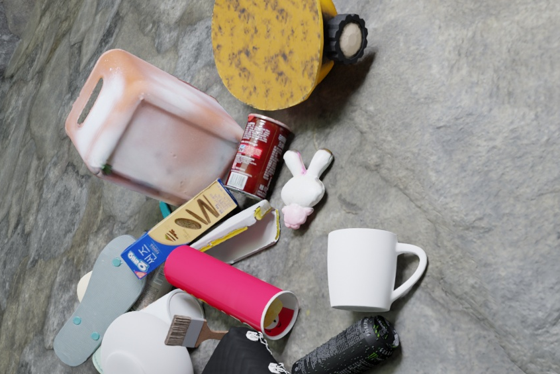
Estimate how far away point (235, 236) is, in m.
0.945
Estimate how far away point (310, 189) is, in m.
0.856
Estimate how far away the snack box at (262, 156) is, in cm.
95.2
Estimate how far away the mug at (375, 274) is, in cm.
71.3
